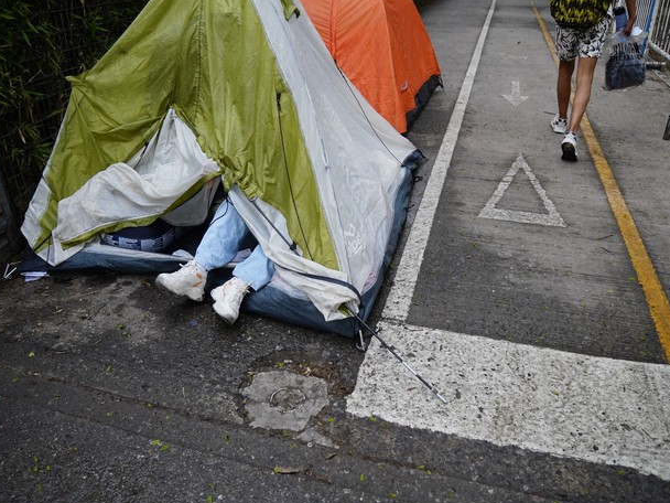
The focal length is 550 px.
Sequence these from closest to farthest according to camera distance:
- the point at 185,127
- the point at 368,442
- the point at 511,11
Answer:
the point at 368,442 → the point at 185,127 → the point at 511,11

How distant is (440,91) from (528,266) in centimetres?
473

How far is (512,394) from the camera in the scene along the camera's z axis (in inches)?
100

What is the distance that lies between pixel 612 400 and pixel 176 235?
8.72ft

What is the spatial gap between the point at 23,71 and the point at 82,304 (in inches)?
61.5

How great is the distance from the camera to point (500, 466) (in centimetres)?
220

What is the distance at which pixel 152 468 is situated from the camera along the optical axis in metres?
2.19

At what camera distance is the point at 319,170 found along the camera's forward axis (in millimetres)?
3050

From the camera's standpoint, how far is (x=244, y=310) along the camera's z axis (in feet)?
10.1

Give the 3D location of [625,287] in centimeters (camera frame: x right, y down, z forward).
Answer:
(176, 22, 337)

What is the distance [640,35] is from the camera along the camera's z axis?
5.37 meters

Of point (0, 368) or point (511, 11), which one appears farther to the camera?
point (511, 11)

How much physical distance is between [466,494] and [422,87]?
17.7ft

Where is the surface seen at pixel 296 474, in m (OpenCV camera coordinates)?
(-0.15, 0.87, 2.16)

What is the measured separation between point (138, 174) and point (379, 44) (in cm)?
293

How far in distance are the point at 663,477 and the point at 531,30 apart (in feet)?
42.3

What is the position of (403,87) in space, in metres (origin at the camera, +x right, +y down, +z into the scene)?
(0.71, -1.69, 5.73)

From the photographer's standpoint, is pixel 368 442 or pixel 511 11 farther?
pixel 511 11

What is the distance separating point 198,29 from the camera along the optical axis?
313cm

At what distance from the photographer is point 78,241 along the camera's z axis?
134 inches

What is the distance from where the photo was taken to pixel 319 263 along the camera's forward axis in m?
2.91

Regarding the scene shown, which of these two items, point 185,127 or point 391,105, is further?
point 391,105

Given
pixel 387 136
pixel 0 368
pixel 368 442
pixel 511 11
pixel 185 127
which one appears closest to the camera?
pixel 368 442
